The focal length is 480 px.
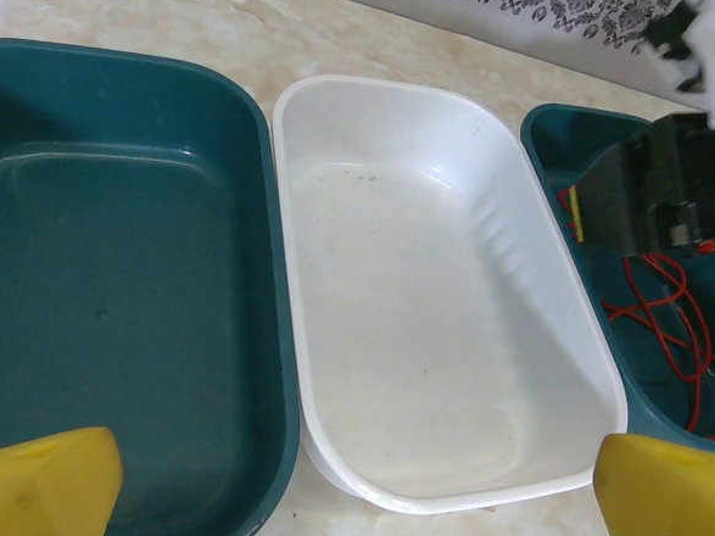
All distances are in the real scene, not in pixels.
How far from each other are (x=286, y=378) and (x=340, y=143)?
0.626 ft

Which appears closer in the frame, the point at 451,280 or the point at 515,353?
the point at 515,353

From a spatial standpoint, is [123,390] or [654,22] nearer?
[123,390]

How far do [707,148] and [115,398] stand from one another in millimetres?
304

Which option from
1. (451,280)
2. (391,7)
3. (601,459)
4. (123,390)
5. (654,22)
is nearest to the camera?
(601,459)

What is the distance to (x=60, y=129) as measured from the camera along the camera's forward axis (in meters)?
0.271

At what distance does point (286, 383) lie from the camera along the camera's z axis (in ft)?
0.613

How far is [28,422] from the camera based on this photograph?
0.681 ft

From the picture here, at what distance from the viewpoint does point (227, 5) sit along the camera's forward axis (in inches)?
15.86

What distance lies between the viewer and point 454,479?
0.252 metres

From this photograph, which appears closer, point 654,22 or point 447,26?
point 654,22

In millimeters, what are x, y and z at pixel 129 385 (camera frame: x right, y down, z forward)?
(-110, 57, 228)

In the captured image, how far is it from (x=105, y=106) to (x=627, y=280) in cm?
37.8

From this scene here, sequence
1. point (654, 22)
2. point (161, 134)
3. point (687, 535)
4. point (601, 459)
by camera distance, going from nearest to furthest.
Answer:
point (687, 535) → point (601, 459) → point (654, 22) → point (161, 134)

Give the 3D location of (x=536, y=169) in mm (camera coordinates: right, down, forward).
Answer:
(113, -62, 303)

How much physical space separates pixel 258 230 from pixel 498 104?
0.993 feet

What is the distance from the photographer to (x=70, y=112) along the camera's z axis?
0.870ft

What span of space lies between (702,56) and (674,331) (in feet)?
0.674

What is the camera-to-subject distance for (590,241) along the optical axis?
0.280 metres

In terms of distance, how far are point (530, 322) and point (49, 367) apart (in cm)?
26.0

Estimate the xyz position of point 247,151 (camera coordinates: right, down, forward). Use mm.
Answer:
(-61, -64, 266)

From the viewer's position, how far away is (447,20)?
47.7 cm

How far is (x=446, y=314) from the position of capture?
30.4 centimetres
